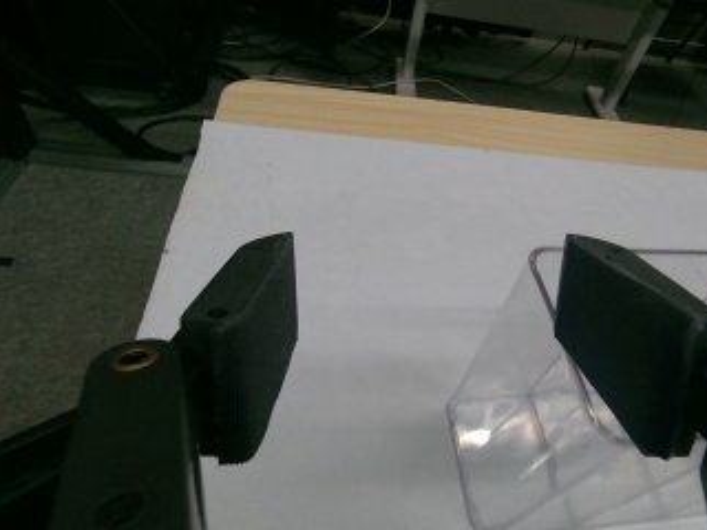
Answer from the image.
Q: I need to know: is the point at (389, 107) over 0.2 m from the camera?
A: Yep
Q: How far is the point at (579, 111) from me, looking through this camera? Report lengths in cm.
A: Around 162.8 cm.
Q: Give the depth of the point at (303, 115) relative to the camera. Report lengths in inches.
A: The point at (303, 115) sits about 15.0 in away.
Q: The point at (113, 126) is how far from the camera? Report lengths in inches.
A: The camera is 44.8 in from the point at (113, 126).
